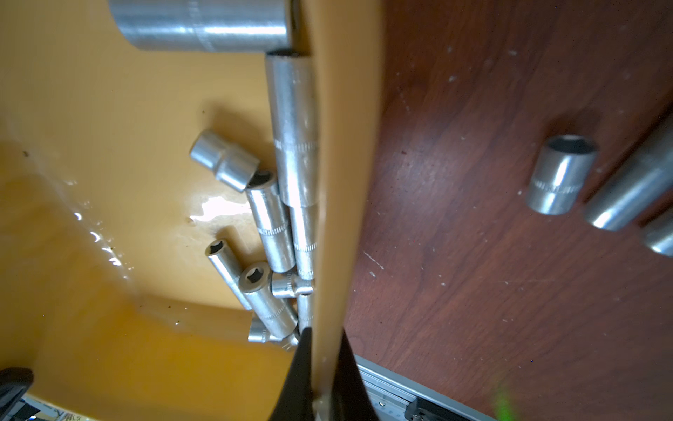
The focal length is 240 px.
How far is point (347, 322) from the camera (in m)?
0.241
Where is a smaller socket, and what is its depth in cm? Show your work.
Position in the image: (221, 155)
Edge pixels: (214, 175), (233, 143)
Size in the image = √((233 - 214)² + (175 - 143)²) = 37 px
Real size ≈ 1.5 cm
Depth = focal length × real size / size in the image = 240 × 1.5 / 37 = 9.7 cm
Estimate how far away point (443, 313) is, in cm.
17.2
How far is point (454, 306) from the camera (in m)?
0.163
